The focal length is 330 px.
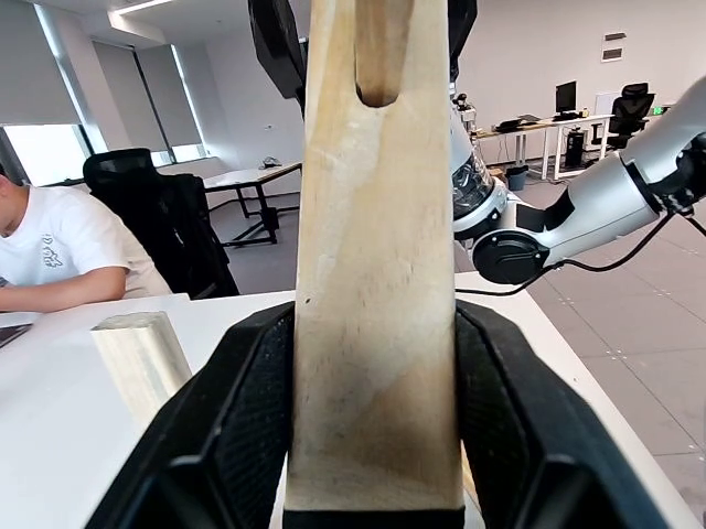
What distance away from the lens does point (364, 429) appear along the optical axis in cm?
7.5

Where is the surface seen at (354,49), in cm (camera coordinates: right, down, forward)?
(-0.3, -5.9, 8.4)

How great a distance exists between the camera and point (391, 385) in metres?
0.076

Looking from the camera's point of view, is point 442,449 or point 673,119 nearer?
point 442,449

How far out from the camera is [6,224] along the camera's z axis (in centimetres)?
87.9

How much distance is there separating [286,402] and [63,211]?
3.900ft

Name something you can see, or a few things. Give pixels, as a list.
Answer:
- black chair (167, 220)

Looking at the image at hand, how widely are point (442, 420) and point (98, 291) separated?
107.9cm

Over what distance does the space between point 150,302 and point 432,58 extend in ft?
3.043

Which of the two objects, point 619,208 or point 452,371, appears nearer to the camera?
point 452,371

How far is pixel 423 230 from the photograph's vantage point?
8.1cm

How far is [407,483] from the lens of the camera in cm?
7.3

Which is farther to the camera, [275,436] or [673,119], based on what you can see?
[673,119]

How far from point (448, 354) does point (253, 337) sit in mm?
43

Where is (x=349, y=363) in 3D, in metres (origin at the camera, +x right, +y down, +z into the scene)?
(-0.004, 0.018, 0.077)

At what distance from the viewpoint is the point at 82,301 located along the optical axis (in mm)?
870

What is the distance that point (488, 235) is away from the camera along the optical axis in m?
0.357

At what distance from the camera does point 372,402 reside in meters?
0.075
